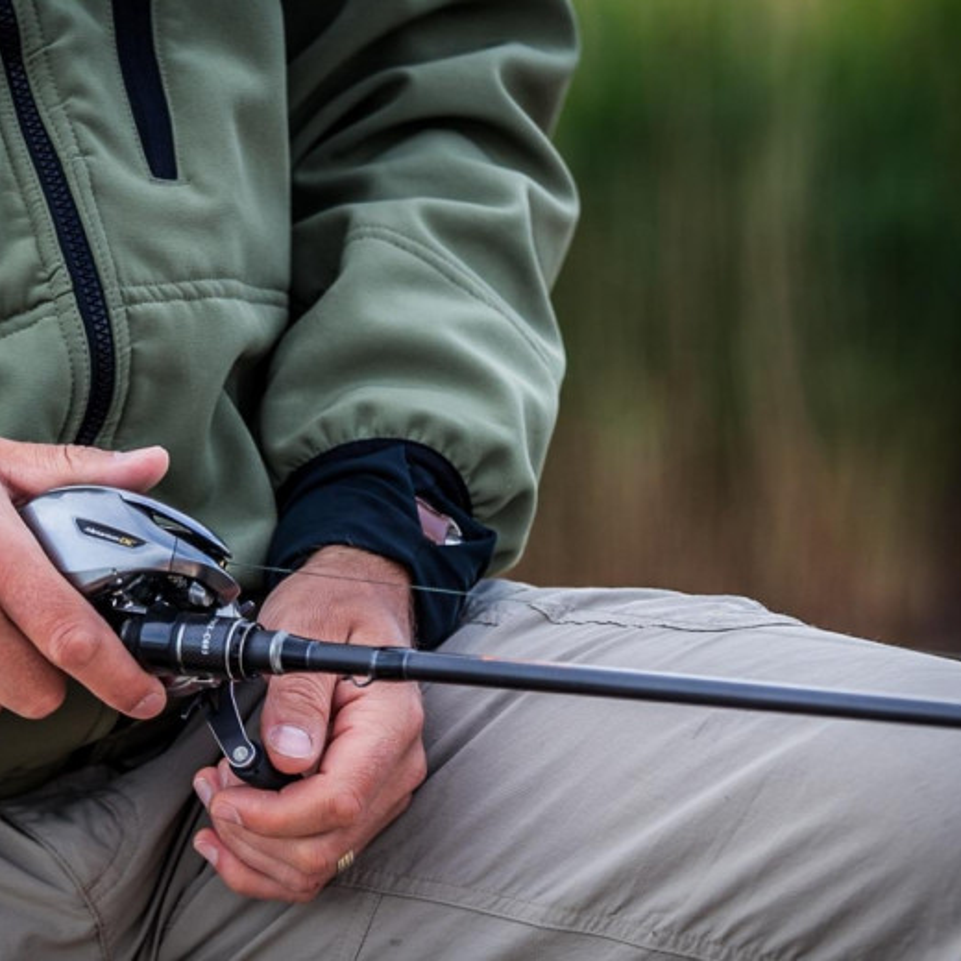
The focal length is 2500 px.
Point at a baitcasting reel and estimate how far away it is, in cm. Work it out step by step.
Position in the image: (158, 597)
Edges: (76, 486), (291, 778)
Size in the image = √((291 − 76)² + (778 − 486)²) = 363 px
Real size ≈ 9.5 cm
Distance = focal length × real size / size in the image = 2500 × 9.5 / 363 = 65.4 cm
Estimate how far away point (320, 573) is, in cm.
75.1
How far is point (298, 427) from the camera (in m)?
0.810
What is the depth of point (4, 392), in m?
0.723
